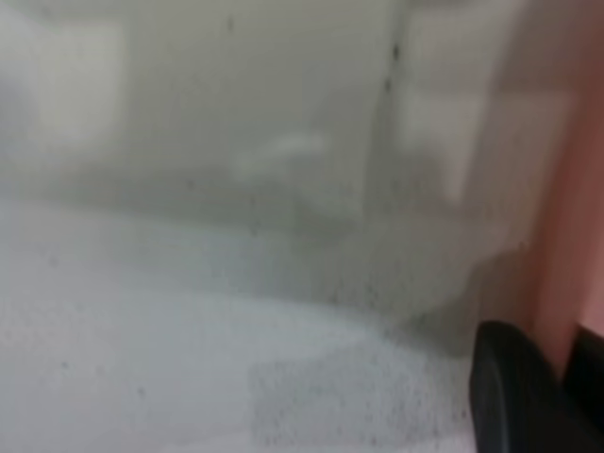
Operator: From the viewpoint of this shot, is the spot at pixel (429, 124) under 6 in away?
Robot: yes
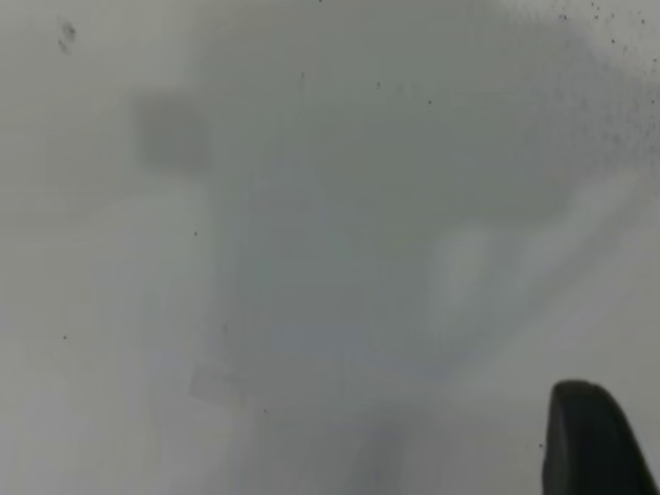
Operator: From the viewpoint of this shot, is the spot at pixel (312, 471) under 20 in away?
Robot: yes
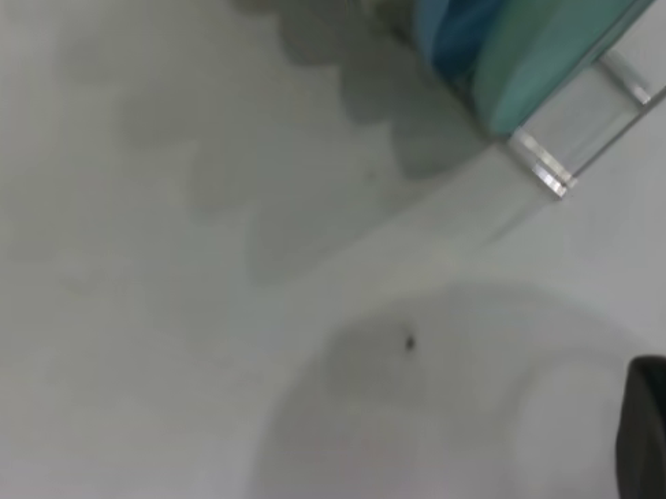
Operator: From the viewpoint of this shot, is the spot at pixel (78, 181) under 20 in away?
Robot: yes
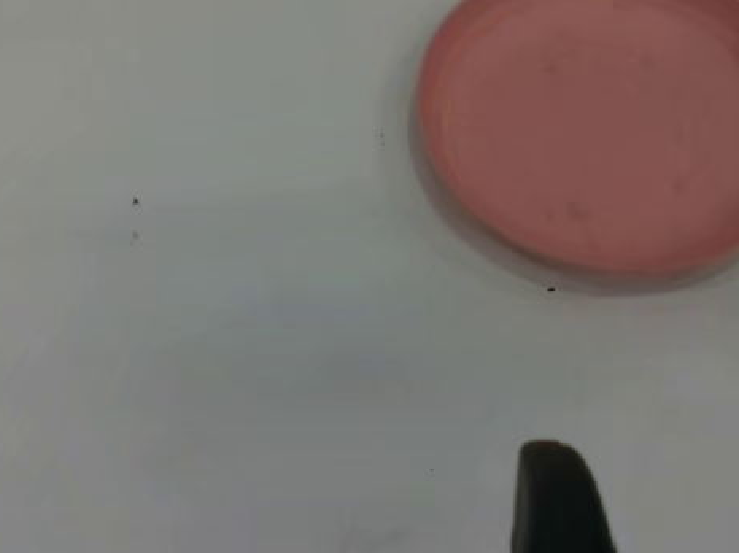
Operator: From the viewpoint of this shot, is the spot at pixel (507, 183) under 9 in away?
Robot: no
